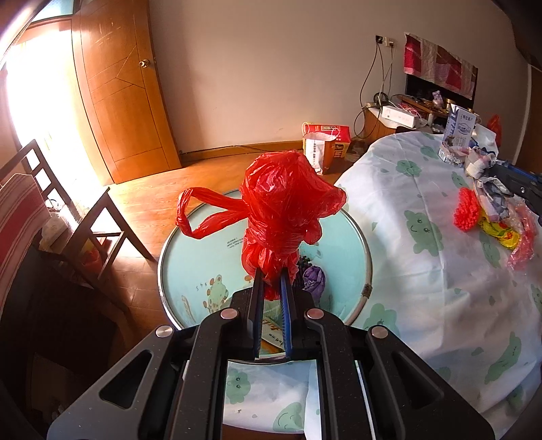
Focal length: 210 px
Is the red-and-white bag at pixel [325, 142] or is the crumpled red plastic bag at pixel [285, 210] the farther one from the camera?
The farther one is the red-and-white bag.
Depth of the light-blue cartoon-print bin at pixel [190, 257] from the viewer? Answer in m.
Approximately 0.252 m.
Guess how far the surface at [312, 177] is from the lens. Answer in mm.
The surface at [312, 177] sits about 108 mm away.
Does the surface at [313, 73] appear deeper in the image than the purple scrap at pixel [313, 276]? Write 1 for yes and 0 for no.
1
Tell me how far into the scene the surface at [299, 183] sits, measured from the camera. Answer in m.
Its depth is about 0.101 m.
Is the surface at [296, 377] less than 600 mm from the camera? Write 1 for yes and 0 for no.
1
